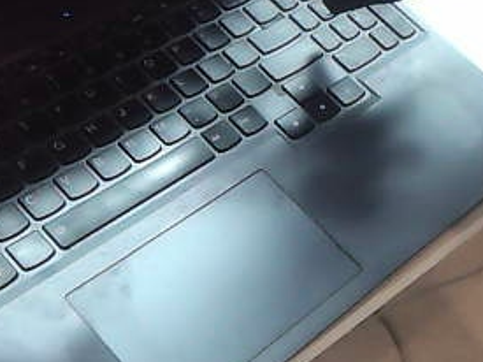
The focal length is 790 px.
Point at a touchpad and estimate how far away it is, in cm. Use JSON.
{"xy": [187, 308], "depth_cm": 36.3}
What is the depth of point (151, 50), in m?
0.435
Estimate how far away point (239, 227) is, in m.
0.390
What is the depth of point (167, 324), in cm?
35.6
